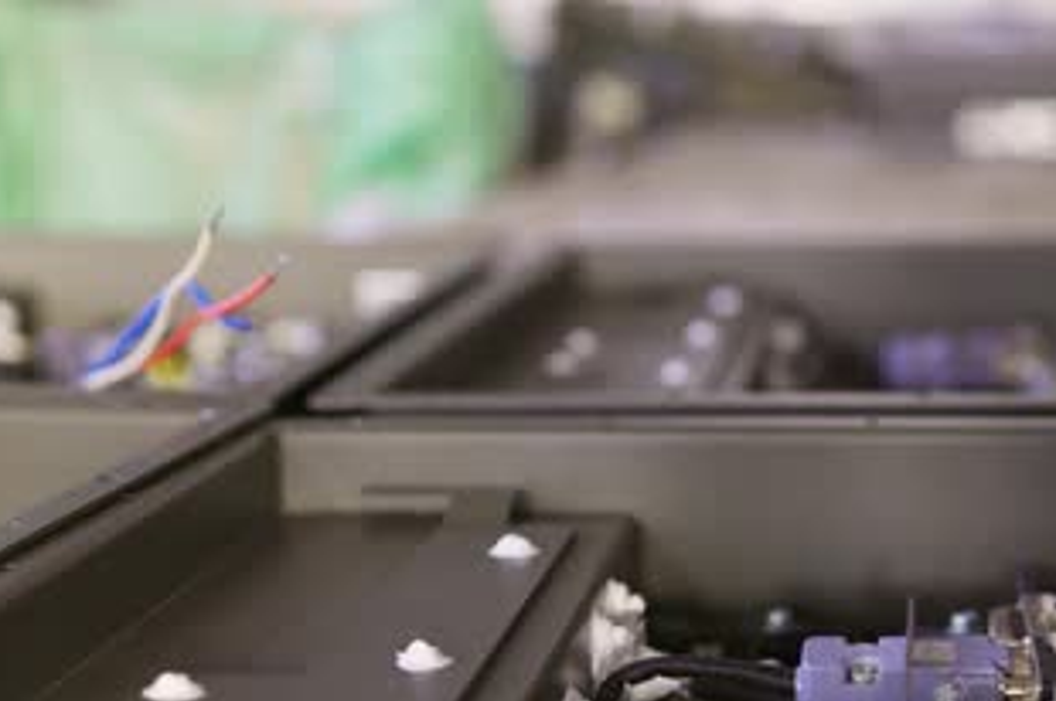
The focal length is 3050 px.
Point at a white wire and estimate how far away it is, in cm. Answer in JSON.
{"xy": [158, 321], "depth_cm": 104.2}
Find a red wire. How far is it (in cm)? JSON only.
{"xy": [212, 314], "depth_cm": 100.2}
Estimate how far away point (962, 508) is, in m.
0.977
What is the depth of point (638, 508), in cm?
99.2
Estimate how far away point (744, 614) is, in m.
0.989
